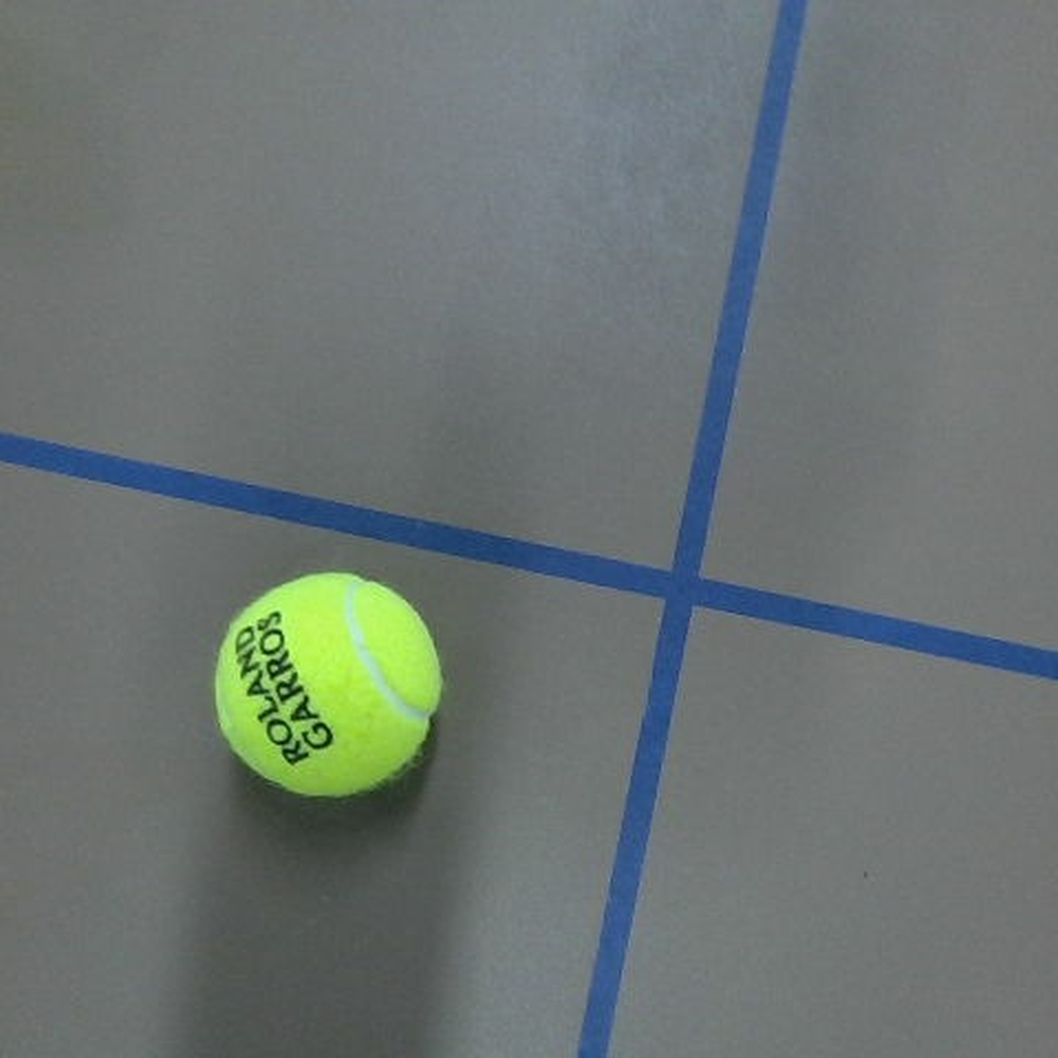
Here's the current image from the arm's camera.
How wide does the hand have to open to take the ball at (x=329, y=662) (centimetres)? 6.7 centimetres
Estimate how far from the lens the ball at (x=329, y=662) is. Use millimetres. 296 millimetres
